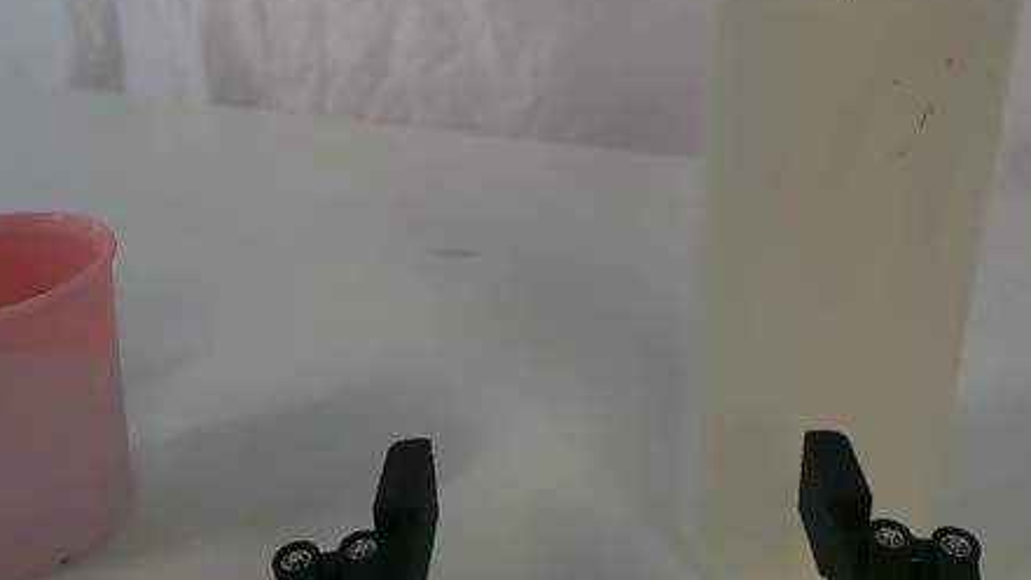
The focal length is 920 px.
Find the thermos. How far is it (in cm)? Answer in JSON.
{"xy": [854, 155], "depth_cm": 18.2}
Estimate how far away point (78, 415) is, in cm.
24.3
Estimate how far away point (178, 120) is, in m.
0.649
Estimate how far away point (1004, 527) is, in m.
0.264
